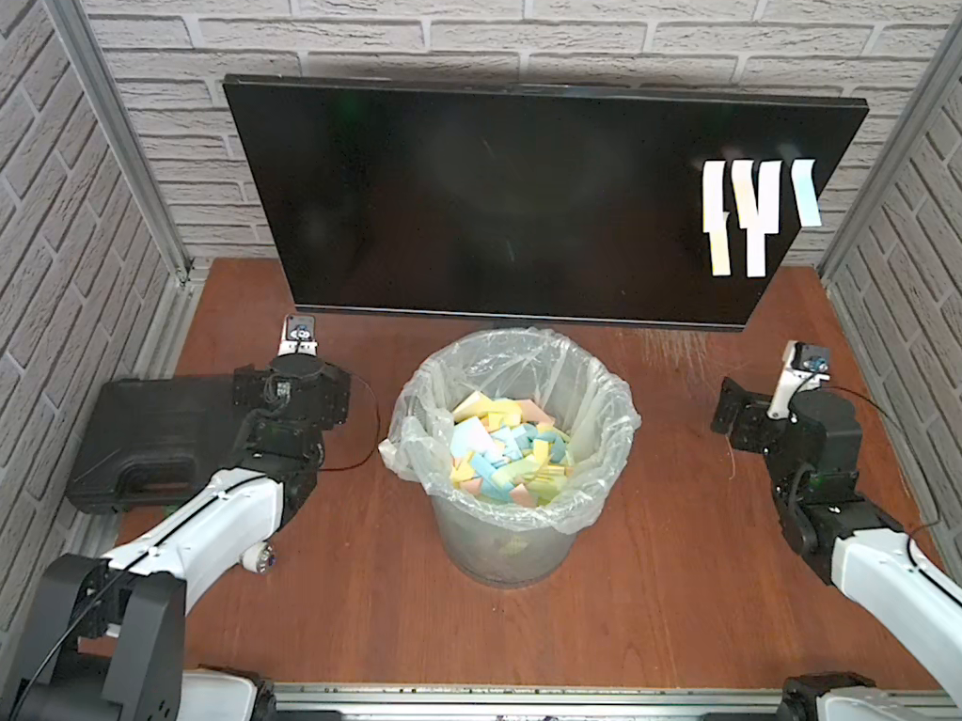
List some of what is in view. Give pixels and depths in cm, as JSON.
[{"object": "black plastic case", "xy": [144, 433], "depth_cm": 93.2}]
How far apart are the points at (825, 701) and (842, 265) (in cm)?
82.0
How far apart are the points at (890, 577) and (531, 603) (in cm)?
43.0
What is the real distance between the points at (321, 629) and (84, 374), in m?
0.495
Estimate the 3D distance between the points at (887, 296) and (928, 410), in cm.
20.4
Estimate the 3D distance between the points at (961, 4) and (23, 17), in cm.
119.2
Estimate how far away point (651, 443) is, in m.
1.006
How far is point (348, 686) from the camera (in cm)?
82.0
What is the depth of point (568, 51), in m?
0.952
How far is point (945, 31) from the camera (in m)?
0.925
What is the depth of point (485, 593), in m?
0.860
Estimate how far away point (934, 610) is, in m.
0.509
